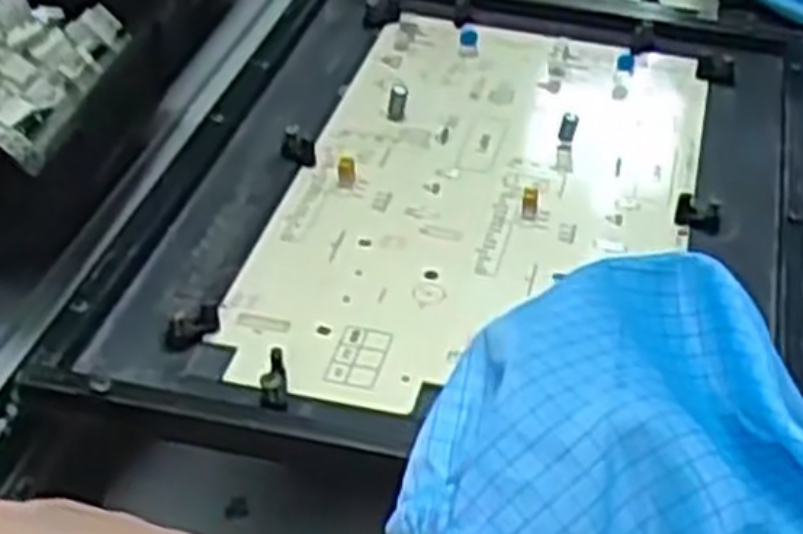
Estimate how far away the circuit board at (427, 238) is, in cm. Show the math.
Endpoints: (258, 238), (687, 238)
Real span: about 19.3 cm
Span in the image = 687 - 258 = 429 px
Focal length: about 1150 px
Depth = focal length * real span / span in the image = 1150 * 19.3 / 429 = 51.7 cm
